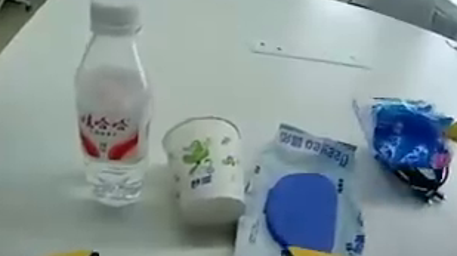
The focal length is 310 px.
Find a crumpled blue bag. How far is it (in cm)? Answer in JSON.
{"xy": [404, 132], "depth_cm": 29.8}
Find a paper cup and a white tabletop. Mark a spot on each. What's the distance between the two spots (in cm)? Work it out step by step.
Paper cup: at (204, 164), depth ≈ 24.3 cm
White tabletop: at (330, 83), depth ≈ 51.3 cm
Offset in the image plane ≈ 25.5 cm
Depth offset = 51.3 − 24.3 = 27.0 cm
Total distance = √(offset in the image plane² + depth offset²) = √(25.5² + 27.0²) = 37.1 cm
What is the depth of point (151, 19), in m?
0.618
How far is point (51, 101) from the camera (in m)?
0.363
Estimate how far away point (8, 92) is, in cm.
36.5
